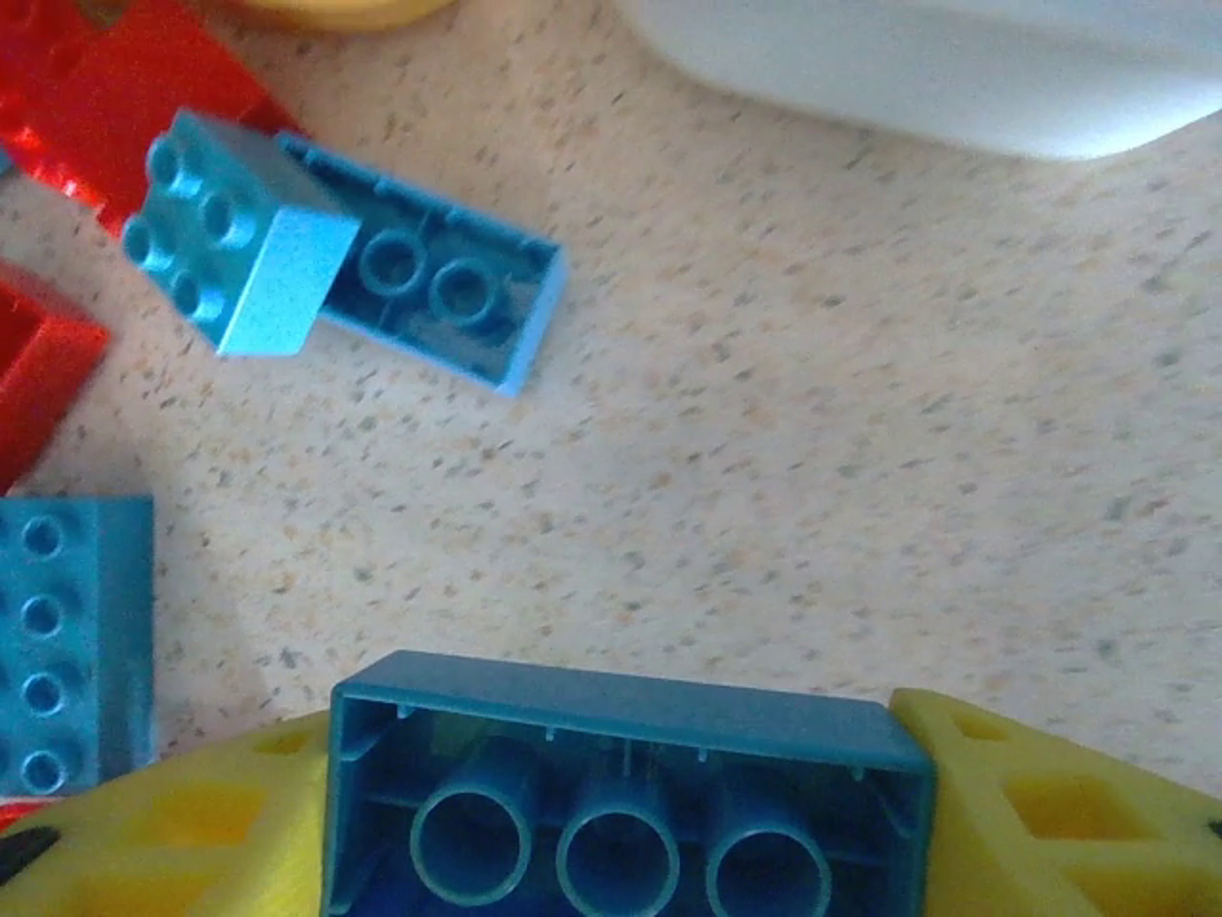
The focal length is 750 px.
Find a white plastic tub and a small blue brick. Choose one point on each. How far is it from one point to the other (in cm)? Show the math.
White plastic tub: at (1028, 77), depth: about 12.8 cm
Small blue brick: at (243, 239), depth: about 12.8 cm
Gap in the image plane: about 13.8 cm
Depth gap = 12.8 - 12.8 = 0.0 cm
Straight-line distance = sqrt(gap in the image plane^2 + depth gap^2) = sqrt(13.8^2 + 0.0^2) = 13.8 cm
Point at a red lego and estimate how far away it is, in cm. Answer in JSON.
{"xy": [52, 344], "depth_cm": 15.7}
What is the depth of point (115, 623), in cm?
16.2
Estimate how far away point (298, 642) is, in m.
0.175
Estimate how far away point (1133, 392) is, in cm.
17.1
